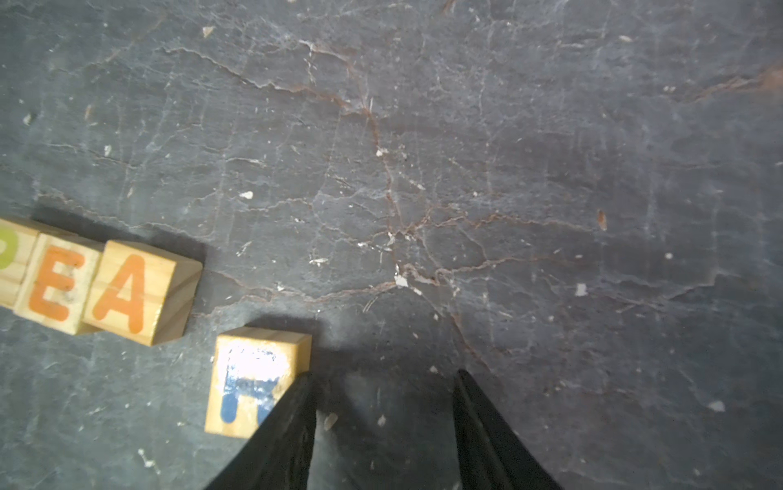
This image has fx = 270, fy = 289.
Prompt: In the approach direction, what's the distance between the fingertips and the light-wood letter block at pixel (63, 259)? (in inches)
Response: 1.0 inches

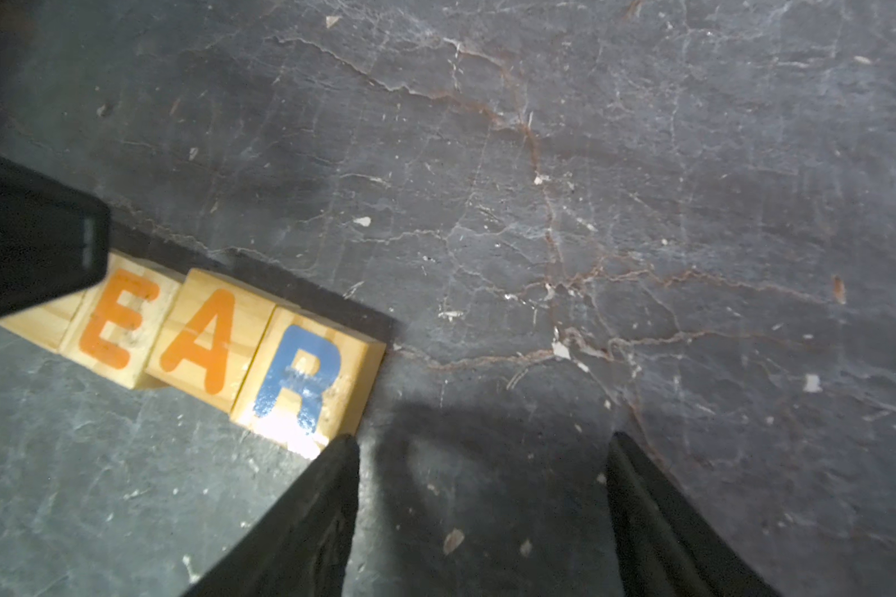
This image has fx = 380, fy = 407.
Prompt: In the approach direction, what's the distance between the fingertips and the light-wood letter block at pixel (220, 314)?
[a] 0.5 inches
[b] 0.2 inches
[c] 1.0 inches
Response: [c]

